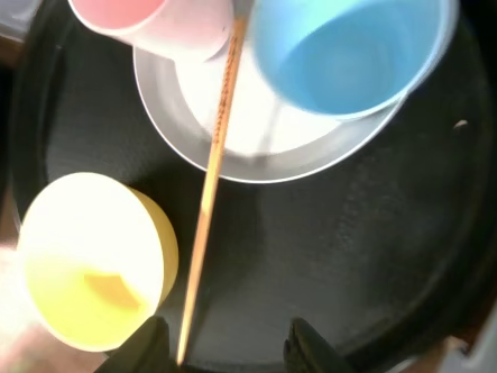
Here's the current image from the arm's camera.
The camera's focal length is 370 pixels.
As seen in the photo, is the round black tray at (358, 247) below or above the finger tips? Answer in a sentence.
The round black tray at (358, 247) appears above the finger tips in the photo.
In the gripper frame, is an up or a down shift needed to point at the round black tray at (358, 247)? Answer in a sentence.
To aim directly at the round black tray at (358, 247), the end effector must shift, in its own frame, down.
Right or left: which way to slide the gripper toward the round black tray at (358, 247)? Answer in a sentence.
In the photo, the round black tray at (358, 247) is found to the right of the gripper.
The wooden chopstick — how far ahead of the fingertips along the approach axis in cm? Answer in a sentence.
Along where the gripper points, the separation between its tips and the wooden chopstick is 17.4 cm.
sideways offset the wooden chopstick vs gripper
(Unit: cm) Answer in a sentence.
The left/right displacement of the wooden chopstick relative to the tool tip is 0.6 cm right.
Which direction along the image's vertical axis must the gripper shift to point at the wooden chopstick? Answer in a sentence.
Seen from the hand camera, aiming at the wooden chopstick calls for a shift up.
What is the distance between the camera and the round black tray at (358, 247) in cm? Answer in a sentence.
Seen from the camera, the round black tray at (358, 247) lies at a depth of 23.2 cm.
